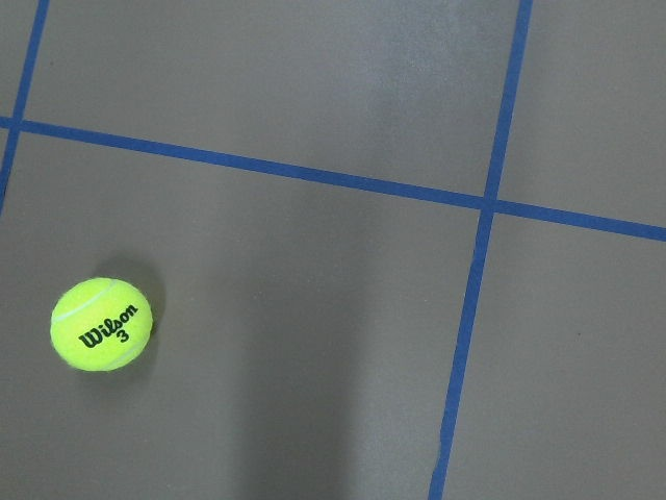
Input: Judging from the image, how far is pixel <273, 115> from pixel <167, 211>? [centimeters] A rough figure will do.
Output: 12 cm.
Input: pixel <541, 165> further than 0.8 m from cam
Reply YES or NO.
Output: NO.
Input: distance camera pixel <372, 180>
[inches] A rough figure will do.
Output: 15 in.
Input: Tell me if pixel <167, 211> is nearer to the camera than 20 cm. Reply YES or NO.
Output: NO.
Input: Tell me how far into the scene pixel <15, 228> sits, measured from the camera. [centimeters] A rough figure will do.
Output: 41 cm.
